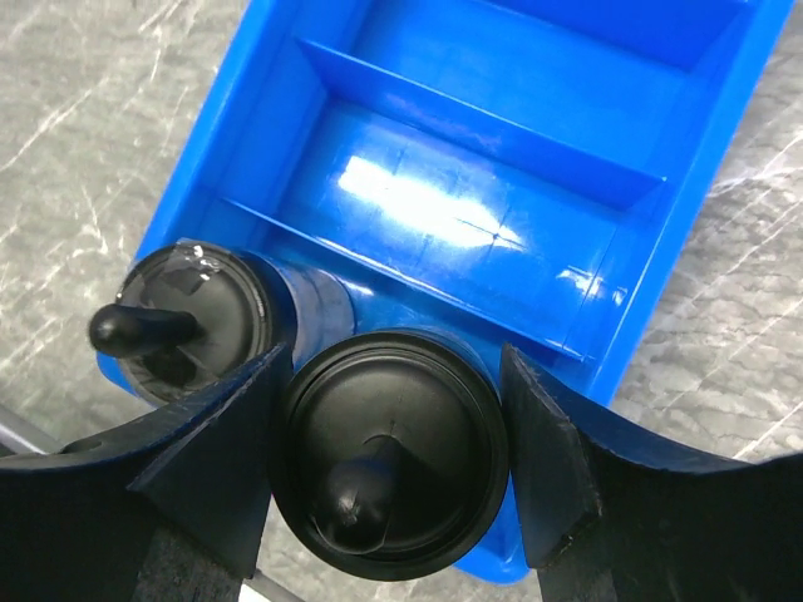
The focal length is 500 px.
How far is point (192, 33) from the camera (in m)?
0.305
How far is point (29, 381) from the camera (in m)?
0.308
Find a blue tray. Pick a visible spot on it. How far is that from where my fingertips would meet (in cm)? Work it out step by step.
Where the fingertips would meet: at (393, 360), depth ≈ 14.9 cm
Blue tray: at (497, 163), depth ≈ 27.0 cm
Ahead = object depth − fingertip depth = 27.0 − 14.9 = 12.1 cm
Right of the fingertips ≈ 5.3 cm
Down from the fingertips ≈ -9.2 cm
Straight-line distance = √(ahead² + right² + down²) = √(12.1² + 5.3² + (-9.2)²) = 16.1 cm
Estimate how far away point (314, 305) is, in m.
0.202
